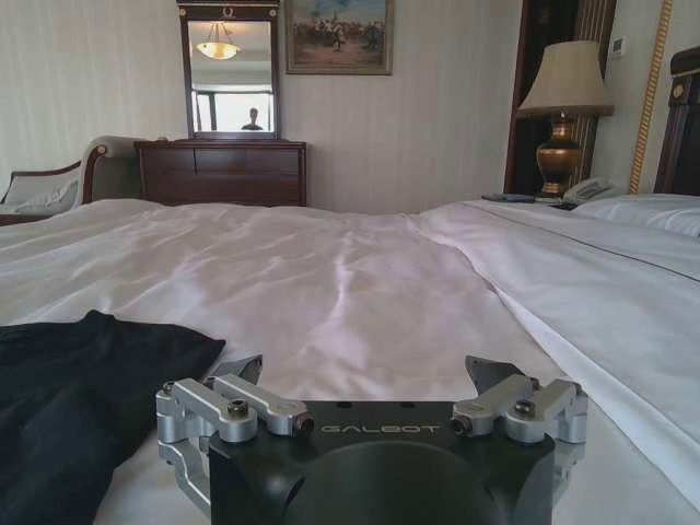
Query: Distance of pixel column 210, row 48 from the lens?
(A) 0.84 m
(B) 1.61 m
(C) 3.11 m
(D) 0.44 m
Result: C
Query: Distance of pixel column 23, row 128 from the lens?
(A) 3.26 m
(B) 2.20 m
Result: A
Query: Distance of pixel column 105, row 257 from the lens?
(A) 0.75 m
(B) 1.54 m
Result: A
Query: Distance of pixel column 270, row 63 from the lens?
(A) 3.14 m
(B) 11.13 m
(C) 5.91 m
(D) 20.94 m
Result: A
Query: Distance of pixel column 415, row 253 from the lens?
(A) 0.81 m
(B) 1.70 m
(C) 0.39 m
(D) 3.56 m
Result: A
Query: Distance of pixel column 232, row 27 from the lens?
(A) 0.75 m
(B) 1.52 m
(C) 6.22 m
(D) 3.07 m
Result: D
